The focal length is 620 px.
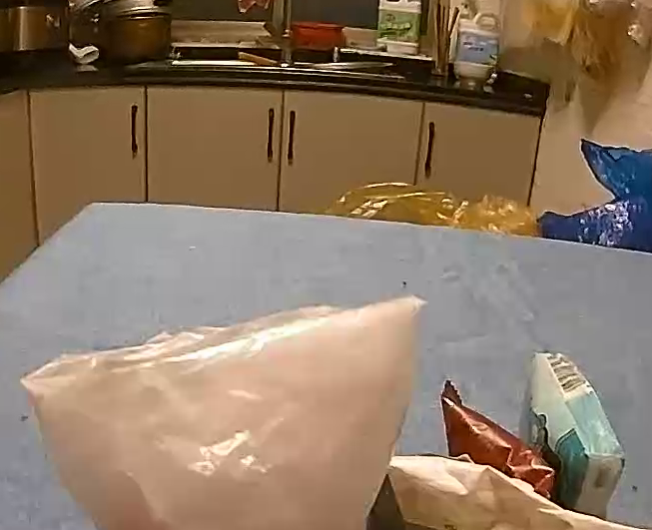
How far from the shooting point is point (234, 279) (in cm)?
42.5

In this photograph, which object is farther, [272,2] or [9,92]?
[272,2]

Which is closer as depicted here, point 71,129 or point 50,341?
point 50,341

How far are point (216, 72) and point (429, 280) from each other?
122.3cm

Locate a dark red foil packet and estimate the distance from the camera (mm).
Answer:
(489, 445), 216 mm

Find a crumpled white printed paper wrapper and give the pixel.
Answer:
(534,525)

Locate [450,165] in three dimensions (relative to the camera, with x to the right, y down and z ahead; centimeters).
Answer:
(33.1, -26.6, 159.1)

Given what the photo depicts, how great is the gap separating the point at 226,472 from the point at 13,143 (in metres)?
1.640

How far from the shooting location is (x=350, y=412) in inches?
3.07

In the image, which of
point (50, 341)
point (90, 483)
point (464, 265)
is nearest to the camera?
point (90, 483)

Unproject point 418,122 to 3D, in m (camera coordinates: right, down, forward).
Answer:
(0.243, -0.371, 1.556)

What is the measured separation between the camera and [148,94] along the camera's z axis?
59.76 inches

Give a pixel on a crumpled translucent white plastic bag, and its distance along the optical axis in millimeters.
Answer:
(235,435), 69 millimeters

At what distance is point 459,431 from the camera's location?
0.739 ft

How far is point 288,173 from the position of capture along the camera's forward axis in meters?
1.597

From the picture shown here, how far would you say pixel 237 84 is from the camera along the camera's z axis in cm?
151.5

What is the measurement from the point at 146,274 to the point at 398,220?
2.316 feet

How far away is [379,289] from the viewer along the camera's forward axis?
433 mm

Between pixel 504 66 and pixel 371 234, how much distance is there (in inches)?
60.38

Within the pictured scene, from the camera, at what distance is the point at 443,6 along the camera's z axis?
192.0cm
